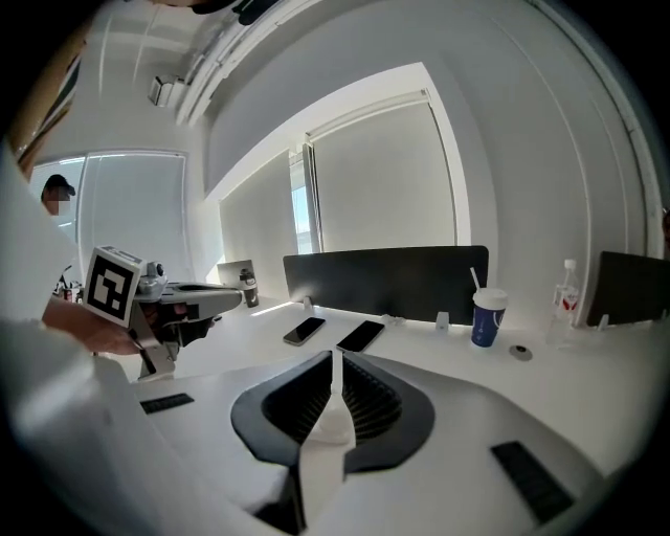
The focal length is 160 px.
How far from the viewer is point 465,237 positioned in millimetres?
451

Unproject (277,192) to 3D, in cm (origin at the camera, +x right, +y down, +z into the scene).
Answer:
(-39.3, -55.4, 99.1)

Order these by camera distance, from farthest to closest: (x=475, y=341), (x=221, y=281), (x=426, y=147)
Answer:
(x=221, y=281) → (x=426, y=147) → (x=475, y=341)

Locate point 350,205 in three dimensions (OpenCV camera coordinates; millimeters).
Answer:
(81, -353, 801)

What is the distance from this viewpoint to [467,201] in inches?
15.09

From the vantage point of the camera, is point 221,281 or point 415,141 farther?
point 221,281

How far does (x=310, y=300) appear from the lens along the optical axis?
0.717m

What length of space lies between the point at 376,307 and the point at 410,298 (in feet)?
0.412

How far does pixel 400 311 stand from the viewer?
496 mm

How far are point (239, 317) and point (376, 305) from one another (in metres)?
0.629

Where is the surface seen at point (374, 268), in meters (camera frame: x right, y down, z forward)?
(0.131, -0.012, 0.517)

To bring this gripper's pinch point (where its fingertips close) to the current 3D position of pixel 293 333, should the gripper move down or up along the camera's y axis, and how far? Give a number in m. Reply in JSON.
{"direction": "down", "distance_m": 0.151}

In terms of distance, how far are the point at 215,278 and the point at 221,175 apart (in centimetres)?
114.7

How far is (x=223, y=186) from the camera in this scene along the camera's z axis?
126.6 cm

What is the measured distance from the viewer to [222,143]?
1121mm

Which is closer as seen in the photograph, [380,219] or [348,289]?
[348,289]

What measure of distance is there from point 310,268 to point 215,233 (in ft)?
5.528

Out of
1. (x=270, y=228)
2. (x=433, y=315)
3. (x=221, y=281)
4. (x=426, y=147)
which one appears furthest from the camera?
(x=221, y=281)

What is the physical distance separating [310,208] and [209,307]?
88.6 centimetres

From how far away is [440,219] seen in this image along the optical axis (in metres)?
0.592

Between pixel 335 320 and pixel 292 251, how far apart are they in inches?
23.77

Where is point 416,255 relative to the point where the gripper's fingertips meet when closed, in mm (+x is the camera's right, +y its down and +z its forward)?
(246, -101, 329)

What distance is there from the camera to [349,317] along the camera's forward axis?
57.9cm

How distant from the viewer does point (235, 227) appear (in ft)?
4.592

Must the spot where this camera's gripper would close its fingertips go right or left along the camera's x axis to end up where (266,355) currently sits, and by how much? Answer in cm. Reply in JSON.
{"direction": "left", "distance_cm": 18.9}

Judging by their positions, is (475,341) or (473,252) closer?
(475,341)

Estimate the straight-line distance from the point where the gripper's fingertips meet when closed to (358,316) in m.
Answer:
0.494
